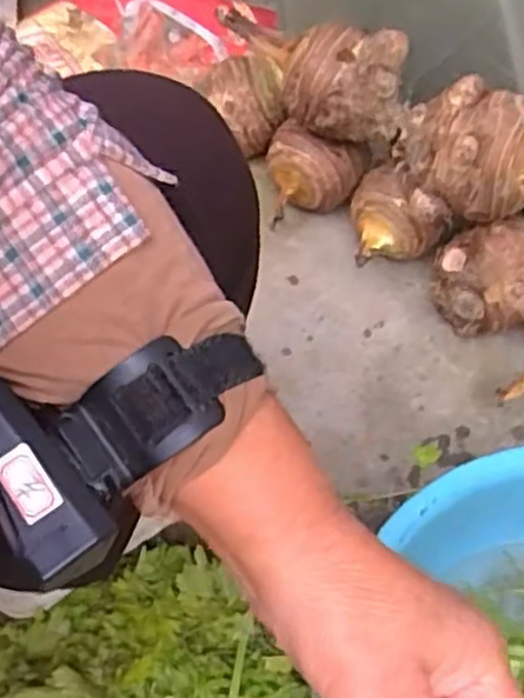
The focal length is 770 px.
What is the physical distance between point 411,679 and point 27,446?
0.151m

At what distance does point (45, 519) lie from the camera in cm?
25.7

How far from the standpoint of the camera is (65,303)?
0.860 feet

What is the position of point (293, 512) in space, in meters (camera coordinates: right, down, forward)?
(0.011, 0.057, 0.260)

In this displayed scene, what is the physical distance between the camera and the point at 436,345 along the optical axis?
0.773m

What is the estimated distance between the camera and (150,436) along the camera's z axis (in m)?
0.257

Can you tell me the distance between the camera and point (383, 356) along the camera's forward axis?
770mm

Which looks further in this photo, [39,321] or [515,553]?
[515,553]

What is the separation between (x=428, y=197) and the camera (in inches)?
27.44

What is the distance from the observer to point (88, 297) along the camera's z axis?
0.263 meters

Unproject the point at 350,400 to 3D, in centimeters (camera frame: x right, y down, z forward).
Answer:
(8.5, 5.3, 74.3)

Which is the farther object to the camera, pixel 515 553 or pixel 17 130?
pixel 515 553

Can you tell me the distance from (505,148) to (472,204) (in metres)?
0.055

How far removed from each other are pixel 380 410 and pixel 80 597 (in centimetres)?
32.4

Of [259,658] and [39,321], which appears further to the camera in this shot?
[259,658]

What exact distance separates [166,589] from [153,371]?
420 mm

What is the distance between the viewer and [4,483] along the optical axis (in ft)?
0.854

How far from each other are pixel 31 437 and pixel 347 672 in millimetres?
133

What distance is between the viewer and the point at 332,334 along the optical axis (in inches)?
30.77

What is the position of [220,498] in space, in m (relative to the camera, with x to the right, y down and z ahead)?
(-0.014, 0.052, 0.261)

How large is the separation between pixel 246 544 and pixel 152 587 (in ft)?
1.339
